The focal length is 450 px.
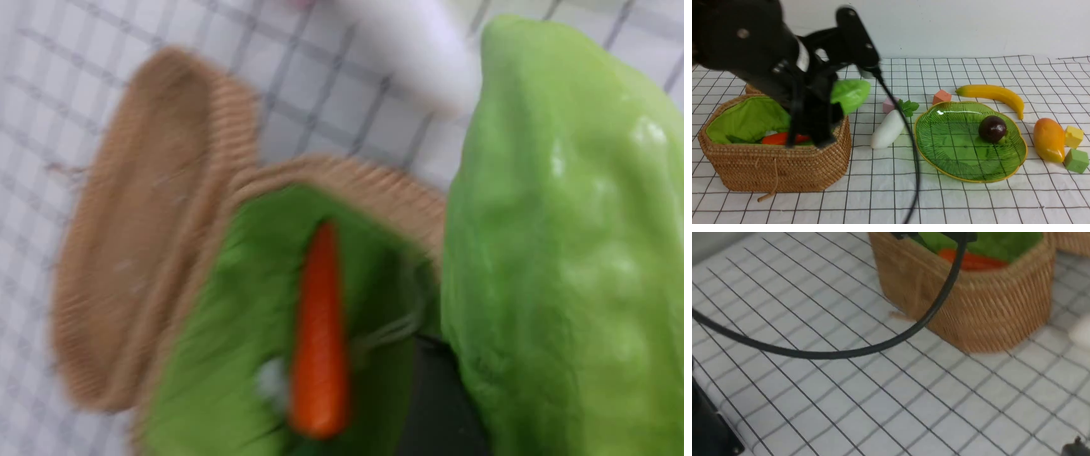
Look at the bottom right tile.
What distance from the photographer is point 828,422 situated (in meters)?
0.591

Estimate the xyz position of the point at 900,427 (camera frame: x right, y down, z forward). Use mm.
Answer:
(12, 104, 563)

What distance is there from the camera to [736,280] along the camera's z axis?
33.73 inches

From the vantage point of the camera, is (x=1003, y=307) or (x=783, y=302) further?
(x=783, y=302)

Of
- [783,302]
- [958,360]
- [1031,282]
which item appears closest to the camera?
[1031,282]

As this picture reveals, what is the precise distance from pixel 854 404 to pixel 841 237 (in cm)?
41.0

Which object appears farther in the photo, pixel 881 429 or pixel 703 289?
pixel 703 289

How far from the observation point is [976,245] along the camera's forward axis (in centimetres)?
72.1

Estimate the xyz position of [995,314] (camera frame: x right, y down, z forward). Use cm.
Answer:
(13.1, -3.7, 56.4)

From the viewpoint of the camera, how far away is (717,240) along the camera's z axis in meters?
0.966

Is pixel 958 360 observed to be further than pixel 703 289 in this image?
No

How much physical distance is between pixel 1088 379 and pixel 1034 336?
0.329 feet

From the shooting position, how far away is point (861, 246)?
0.862 metres

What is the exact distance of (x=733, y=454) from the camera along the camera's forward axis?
59.4 centimetres

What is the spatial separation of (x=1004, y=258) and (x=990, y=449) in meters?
0.300

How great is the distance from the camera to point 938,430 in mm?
550

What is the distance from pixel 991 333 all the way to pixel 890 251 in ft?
0.588

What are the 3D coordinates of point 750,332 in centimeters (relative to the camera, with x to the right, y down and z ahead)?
(-22.1, -1.7, 74.6)

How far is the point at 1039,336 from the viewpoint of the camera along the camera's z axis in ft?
2.058

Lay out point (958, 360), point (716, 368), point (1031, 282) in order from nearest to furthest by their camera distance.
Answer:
point (1031, 282) → point (958, 360) → point (716, 368)

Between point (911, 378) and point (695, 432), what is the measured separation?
0.268 metres

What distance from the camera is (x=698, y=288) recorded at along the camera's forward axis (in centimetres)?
86.0

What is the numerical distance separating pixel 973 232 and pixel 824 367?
1.051 ft
